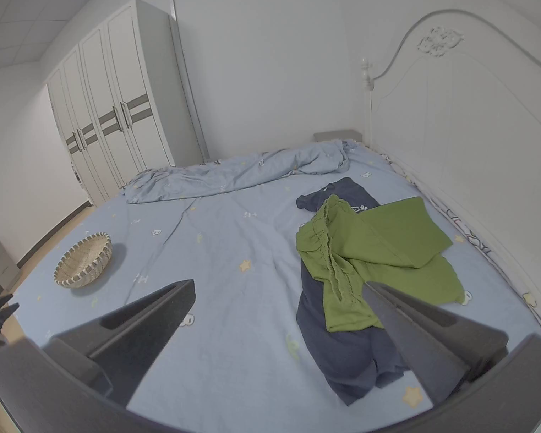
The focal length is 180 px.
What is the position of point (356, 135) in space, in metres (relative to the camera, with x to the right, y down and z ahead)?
(0.736, -0.674, 1.376)

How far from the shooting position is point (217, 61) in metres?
1.30

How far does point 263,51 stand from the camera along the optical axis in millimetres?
1231

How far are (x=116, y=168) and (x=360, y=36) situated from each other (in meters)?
2.36

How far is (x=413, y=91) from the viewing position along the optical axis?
499 millimetres

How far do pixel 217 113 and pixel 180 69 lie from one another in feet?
1.95

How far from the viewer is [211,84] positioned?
143.5 centimetres

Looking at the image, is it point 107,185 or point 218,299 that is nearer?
point 218,299

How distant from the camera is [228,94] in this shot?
148.8 cm

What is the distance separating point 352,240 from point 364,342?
22.0 centimetres

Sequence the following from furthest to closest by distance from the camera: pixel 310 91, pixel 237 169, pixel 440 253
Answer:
pixel 310 91 → pixel 237 169 → pixel 440 253

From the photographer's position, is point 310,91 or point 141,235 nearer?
point 141,235

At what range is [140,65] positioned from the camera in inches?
36.66

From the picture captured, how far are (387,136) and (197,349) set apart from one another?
3.827ft

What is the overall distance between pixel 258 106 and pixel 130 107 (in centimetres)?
114.8

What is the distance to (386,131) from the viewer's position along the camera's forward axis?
831 mm

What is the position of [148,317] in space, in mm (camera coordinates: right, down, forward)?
(-46, 39, 58)

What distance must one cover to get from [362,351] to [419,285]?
165mm

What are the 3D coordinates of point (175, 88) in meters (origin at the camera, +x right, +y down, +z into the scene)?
(-0.891, -1.154, 1.341)

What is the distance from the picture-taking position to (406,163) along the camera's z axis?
70.5 cm

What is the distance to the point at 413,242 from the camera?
362mm

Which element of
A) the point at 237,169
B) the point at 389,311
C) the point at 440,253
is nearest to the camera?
the point at 389,311

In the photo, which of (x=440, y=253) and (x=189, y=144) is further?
(x=189, y=144)
